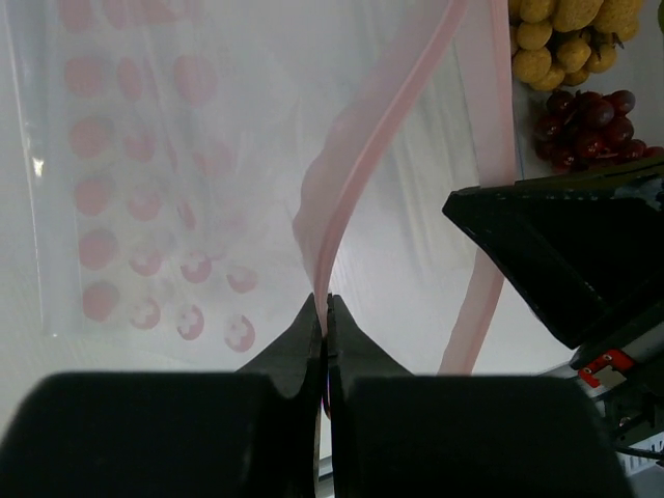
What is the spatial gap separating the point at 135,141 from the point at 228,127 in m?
0.063

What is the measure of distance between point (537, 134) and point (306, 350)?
327 mm

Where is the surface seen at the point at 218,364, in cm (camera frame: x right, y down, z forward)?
(-8.9, 8.7, 31.3)

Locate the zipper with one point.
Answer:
(363, 176)

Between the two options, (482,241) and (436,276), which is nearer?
(482,241)

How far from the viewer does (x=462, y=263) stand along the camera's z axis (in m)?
0.366

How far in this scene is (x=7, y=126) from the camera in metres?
0.273

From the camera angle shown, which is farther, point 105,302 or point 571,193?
point 105,302

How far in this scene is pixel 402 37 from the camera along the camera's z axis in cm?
31.9

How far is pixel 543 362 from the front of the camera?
0.404 metres

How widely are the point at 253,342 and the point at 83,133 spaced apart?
0.613 feet

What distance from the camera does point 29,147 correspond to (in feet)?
0.862

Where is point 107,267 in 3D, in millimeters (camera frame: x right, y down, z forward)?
(-158, 10, 281)

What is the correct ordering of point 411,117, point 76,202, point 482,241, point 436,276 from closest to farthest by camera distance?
1. point 482,241
2. point 76,202
3. point 411,117
4. point 436,276

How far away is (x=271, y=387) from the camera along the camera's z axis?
0.037m

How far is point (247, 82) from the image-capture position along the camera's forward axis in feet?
0.990

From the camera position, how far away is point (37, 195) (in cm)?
26.7

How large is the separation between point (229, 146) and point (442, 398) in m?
0.283
